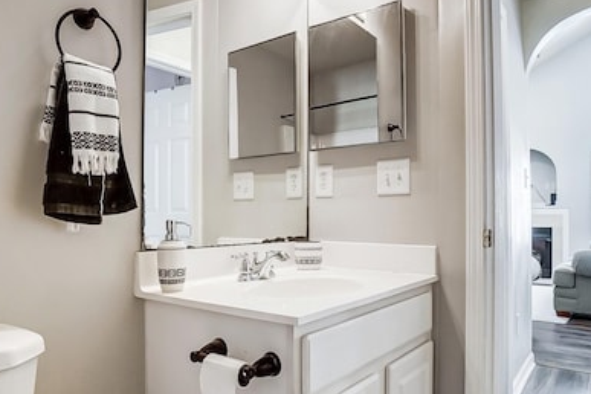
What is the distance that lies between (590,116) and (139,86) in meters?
7.35

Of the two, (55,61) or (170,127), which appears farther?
(170,127)

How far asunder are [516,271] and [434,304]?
1356 mm

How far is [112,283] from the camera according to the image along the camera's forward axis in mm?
1241

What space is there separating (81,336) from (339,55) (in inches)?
55.6

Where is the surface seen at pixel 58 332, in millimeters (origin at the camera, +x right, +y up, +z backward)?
(-611, -354, -1130)

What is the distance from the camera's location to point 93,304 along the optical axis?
1.20 metres

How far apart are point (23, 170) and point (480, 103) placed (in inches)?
53.4

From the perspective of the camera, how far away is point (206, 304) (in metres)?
1.09

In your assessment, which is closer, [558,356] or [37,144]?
[37,144]

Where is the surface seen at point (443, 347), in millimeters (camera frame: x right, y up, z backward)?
(541, -549, -1496)

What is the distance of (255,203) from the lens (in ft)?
5.78

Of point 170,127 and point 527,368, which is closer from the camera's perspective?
point 170,127

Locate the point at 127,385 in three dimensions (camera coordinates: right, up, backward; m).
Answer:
(-0.49, -0.56, -1.26)

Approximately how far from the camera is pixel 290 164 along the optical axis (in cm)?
192

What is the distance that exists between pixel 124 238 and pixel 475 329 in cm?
117

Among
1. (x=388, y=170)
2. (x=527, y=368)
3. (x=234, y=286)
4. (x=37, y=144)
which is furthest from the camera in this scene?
(x=527, y=368)

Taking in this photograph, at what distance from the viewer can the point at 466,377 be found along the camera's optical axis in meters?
1.42

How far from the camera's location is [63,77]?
1122mm

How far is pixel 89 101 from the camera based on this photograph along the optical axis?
1113 millimetres

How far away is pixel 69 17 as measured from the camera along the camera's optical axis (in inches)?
47.1

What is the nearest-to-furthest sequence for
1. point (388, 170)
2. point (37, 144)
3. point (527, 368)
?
point (37, 144) < point (388, 170) < point (527, 368)

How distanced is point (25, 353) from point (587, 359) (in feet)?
11.2
